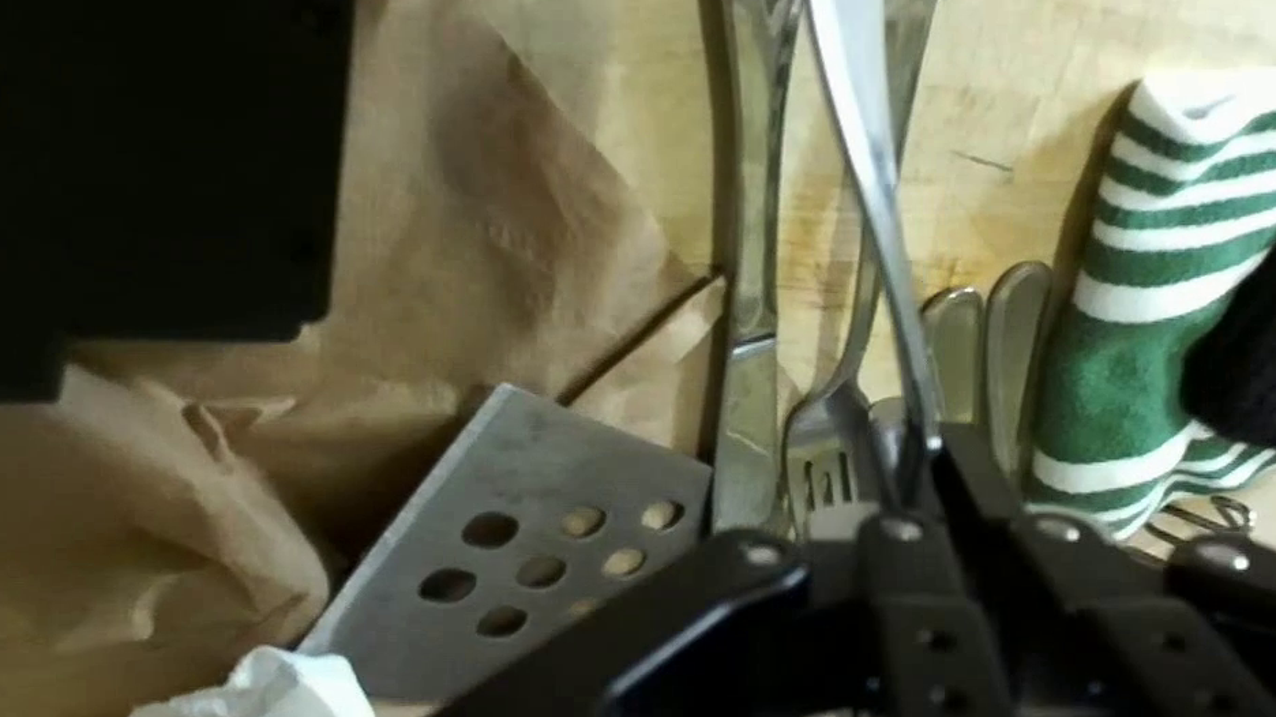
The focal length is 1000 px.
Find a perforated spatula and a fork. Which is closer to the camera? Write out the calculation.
Perforated spatula: pixel (563, 545), depth ~ 25.3 cm
Fork: pixel (830, 442), depth ~ 29.2 cm
Compare the depths: 25.3 < 29.2
Answer: perforated spatula
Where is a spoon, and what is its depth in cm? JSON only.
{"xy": [866, 135], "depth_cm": 14.7}
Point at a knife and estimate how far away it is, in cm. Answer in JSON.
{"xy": [753, 246], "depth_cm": 24.0}
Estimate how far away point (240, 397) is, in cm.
20.1
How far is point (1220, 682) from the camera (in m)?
0.091
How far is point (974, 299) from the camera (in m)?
0.292
